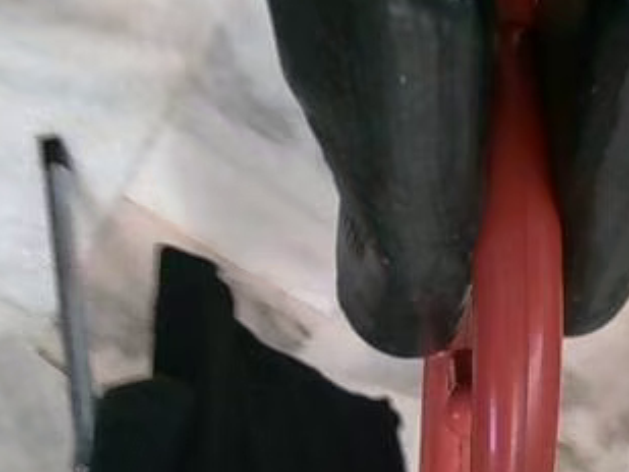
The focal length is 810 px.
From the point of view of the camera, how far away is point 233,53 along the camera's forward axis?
889mm

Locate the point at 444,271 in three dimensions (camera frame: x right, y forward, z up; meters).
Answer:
(0.012, 0.074, -0.003)

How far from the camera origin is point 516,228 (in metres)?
0.067

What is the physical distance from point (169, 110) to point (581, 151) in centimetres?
89.0

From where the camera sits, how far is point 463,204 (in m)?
0.068

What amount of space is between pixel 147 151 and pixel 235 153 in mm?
95

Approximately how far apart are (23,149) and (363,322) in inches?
36.47

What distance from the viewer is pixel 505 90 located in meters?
0.069

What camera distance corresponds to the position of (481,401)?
0.069 metres

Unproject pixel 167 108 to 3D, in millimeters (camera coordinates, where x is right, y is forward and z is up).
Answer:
(-153, 927, 133)

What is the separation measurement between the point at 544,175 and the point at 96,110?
90.2 centimetres

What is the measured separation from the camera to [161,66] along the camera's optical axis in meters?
0.897

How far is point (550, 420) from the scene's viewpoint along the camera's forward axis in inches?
2.70

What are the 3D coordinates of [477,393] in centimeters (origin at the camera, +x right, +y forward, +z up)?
(1.4, 6.9, -1.4)

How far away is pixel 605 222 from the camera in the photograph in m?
0.065

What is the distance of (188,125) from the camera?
93.8 centimetres

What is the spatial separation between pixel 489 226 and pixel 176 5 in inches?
32.88
